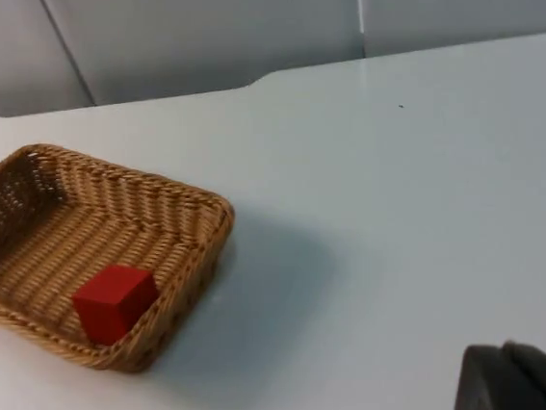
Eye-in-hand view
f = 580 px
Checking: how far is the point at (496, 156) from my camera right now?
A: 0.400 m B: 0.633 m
B: 0.633 m

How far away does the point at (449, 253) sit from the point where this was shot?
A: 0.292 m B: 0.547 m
B: 0.547 m

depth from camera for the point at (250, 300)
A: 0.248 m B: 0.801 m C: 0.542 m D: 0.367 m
C: 0.542 m

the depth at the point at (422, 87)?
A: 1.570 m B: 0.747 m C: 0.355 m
B: 0.747 m

